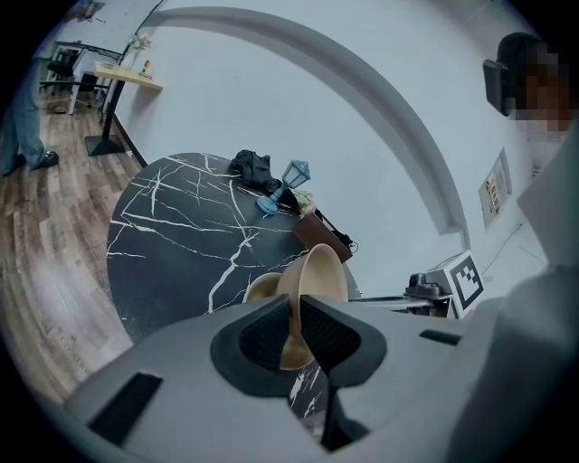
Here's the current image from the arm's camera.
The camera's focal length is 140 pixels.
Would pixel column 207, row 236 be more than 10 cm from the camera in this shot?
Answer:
yes
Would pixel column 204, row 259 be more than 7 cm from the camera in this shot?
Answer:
yes
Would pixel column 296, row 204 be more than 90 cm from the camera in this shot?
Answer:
no
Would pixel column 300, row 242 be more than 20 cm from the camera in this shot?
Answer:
yes
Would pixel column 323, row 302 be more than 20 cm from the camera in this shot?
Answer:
no
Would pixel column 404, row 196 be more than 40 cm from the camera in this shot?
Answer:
yes
